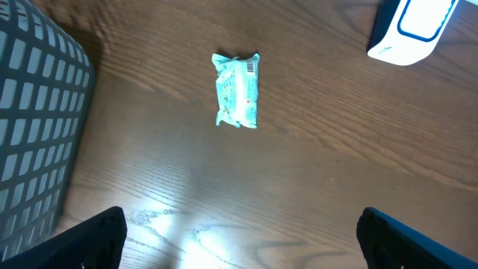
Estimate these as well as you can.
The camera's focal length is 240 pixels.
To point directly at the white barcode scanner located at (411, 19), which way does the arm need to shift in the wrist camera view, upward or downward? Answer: Go up to aim at the white barcode scanner located at (411, 19).
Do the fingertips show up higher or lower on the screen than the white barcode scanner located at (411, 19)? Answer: In the frame, the fingertips appear lower than the white barcode scanner located at (411, 19).
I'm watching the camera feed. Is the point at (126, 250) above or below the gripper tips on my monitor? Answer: The point at (126, 250) appears below the gripper tips in the photo.
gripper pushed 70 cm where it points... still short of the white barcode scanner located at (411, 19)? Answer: No
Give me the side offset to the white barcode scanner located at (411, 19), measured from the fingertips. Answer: Close to 26.5 cm to the right.
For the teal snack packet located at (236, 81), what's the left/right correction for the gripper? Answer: 0.5 cm to the left.
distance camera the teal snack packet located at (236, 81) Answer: Around 38.5 cm.
